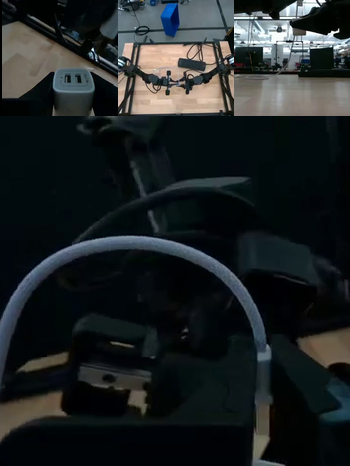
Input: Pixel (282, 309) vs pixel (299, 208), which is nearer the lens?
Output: Pixel (282, 309)
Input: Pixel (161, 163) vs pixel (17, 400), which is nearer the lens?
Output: Pixel (161, 163)
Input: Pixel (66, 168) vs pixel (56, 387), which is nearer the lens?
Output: Pixel (56, 387)
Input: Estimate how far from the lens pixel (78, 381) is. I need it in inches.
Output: 6.5 inches
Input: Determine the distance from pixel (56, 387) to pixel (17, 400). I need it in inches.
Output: 2.8 inches
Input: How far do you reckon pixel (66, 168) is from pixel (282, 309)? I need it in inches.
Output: 40.9 inches
